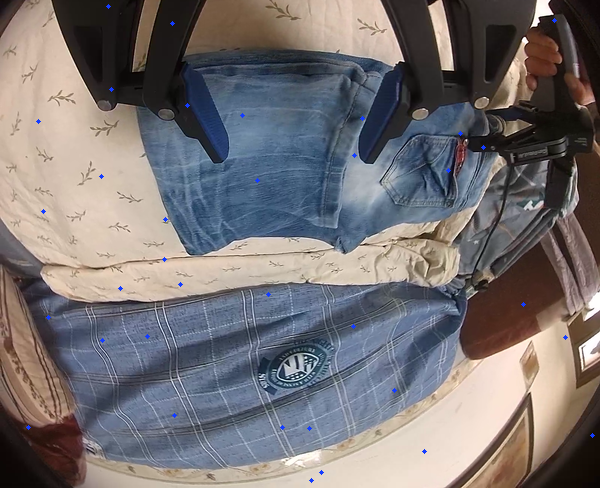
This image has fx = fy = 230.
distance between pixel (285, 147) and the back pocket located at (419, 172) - 162 millimetres
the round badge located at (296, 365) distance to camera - 370 millimetres
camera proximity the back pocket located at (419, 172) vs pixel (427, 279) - the back pocket located at (419, 172)
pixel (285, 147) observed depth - 184 millimetres
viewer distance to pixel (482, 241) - 414 millimetres
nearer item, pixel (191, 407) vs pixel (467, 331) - pixel (191, 407)
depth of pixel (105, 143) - 130 millimetres
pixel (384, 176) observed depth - 235 millimetres
